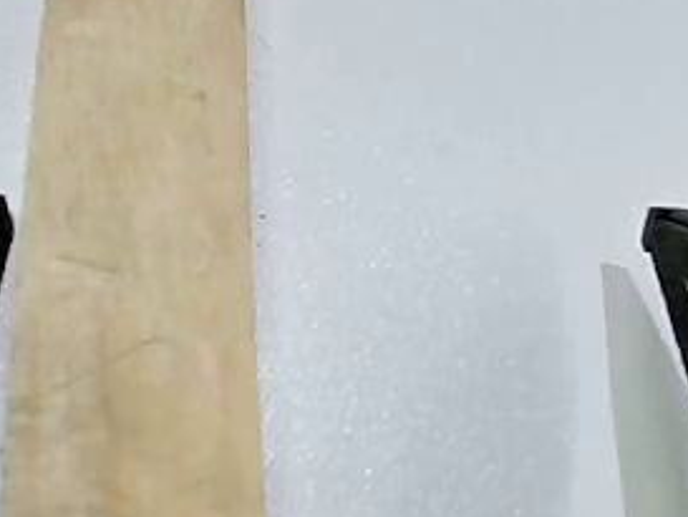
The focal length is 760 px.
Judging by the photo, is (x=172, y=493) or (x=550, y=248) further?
(x=550, y=248)

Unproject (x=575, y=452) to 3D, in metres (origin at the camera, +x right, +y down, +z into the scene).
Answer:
(0.029, 0.024, 0.101)

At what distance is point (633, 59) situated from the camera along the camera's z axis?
0.121 meters

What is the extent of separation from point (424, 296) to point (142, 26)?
2.00 inches

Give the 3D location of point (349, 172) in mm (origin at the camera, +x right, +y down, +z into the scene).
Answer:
(1, -12, 106)

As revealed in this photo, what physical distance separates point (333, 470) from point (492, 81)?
0.061 metres

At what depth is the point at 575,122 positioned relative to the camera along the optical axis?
116mm

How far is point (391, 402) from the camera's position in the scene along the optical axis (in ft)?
0.322

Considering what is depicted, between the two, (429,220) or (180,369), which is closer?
(180,369)

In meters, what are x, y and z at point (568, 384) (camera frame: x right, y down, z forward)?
(0.030, 0.016, 0.103)

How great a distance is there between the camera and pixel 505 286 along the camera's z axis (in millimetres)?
106

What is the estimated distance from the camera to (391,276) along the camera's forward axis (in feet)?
0.339

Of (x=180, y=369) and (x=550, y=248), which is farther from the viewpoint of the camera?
(x=550, y=248)

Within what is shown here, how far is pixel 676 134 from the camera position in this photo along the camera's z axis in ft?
0.388

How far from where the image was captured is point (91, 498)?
0.076 metres

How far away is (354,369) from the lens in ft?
0.323

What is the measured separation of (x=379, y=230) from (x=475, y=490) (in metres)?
0.034

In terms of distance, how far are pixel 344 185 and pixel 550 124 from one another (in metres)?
0.034

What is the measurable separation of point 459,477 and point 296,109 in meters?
0.053

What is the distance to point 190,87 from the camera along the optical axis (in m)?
0.093
